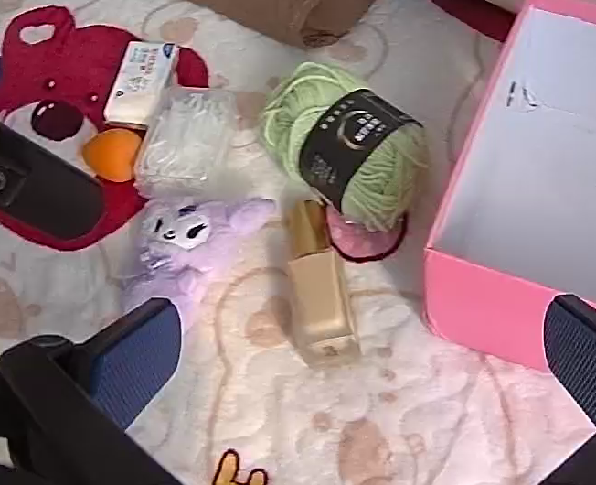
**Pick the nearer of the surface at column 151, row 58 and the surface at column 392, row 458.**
The surface at column 392, row 458

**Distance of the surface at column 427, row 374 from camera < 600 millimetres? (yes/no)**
Yes

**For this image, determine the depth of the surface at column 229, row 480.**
377 millimetres

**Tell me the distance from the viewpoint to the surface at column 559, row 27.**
400 millimetres

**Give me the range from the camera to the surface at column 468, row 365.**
392 millimetres

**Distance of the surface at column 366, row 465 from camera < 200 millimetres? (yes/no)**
No

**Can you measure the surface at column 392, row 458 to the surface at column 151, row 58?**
361 millimetres

